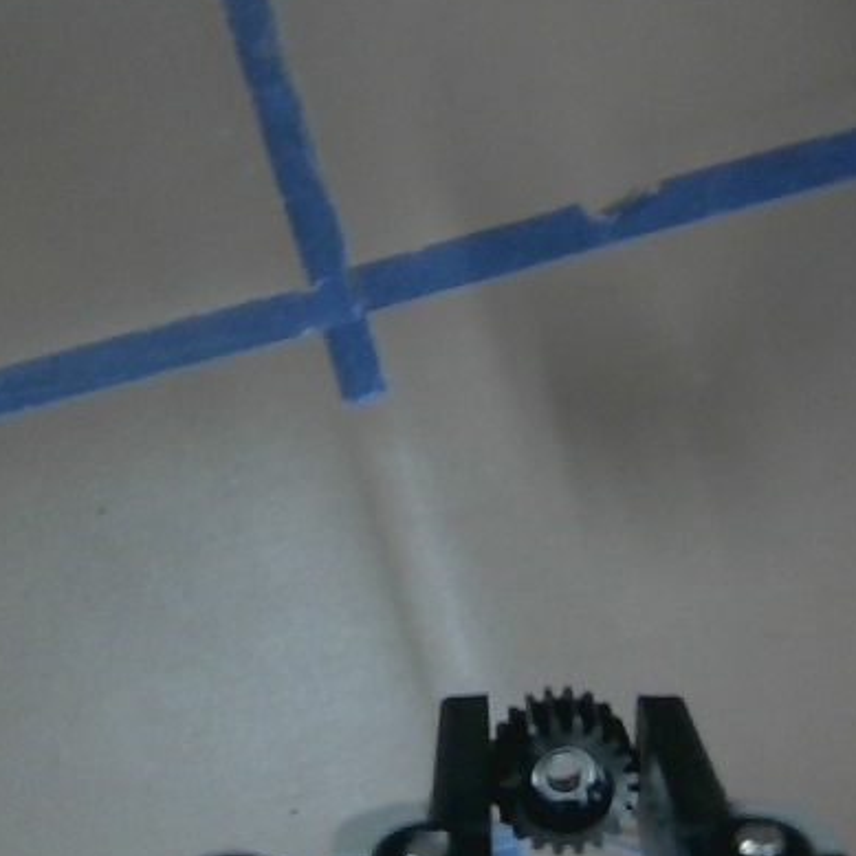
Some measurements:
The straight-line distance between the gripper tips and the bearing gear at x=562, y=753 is 1 centimetre.
